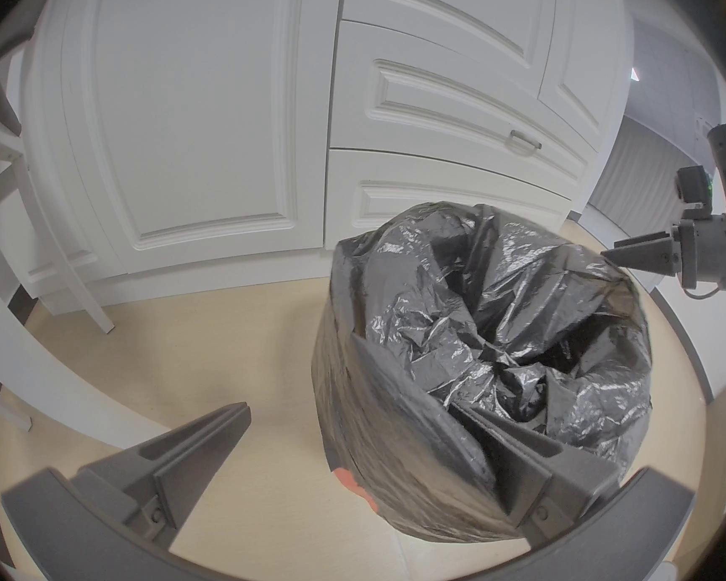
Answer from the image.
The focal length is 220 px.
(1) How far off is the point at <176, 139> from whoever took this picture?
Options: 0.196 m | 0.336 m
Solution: 0.196 m
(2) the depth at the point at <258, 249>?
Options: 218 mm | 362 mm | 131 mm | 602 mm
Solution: 362 mm
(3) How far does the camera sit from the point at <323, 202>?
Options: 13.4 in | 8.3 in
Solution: 13.4 in
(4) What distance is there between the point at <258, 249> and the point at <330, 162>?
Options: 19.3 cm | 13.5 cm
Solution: 19.3 cm
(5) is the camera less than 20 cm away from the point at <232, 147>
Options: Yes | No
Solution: No
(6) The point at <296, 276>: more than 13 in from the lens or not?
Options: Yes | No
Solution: Yes
